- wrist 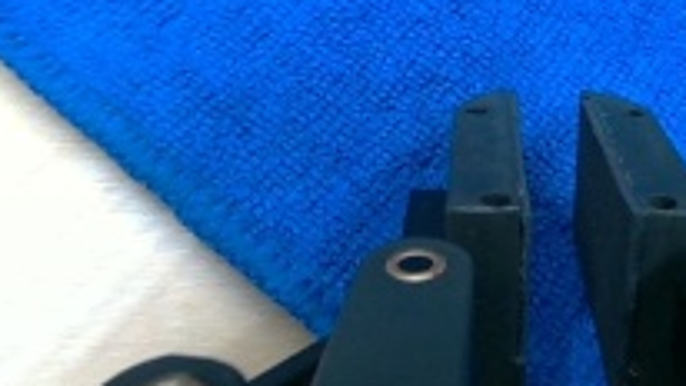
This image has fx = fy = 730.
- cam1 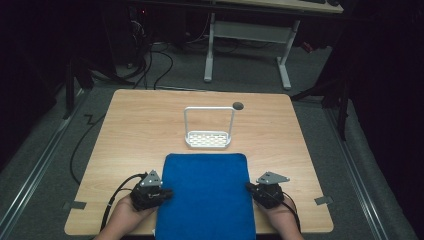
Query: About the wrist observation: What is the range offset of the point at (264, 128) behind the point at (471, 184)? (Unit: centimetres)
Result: It's 4.6 centimetres deeper.
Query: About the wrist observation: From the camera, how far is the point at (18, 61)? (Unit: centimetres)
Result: The camera is 13.0 centimetres from the point at (18, 61).
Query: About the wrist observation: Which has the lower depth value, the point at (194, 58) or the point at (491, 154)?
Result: The point at (491, 154) is closer.
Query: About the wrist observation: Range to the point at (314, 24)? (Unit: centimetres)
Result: Around 13.6 centimetres.
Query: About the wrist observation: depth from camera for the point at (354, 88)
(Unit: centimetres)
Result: Around 13.2 centimetres.
